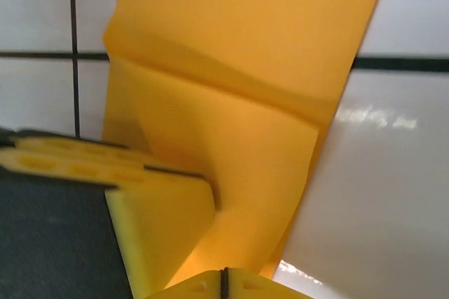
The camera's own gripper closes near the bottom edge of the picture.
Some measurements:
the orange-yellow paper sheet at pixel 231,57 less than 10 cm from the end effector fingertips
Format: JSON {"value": true}
